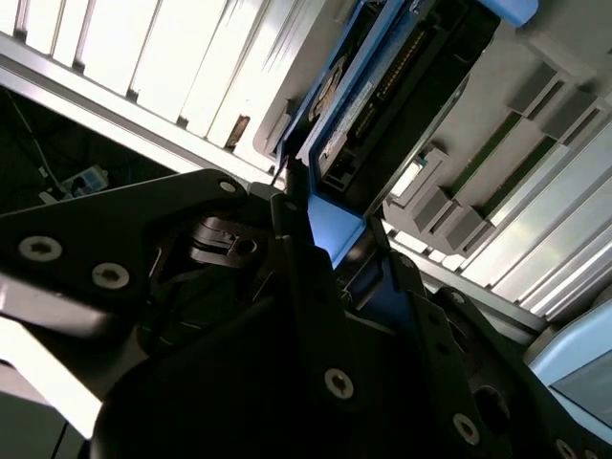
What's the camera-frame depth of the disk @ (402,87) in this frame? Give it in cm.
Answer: 11.9
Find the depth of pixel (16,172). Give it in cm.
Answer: 118.4
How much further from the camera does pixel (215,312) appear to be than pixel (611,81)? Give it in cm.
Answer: 117.9
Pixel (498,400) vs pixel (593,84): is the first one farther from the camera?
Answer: No
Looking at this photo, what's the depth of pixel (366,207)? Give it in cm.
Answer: 13.4
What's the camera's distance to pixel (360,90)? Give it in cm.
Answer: 13.2
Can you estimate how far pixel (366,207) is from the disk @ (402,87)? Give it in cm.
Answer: 4.1
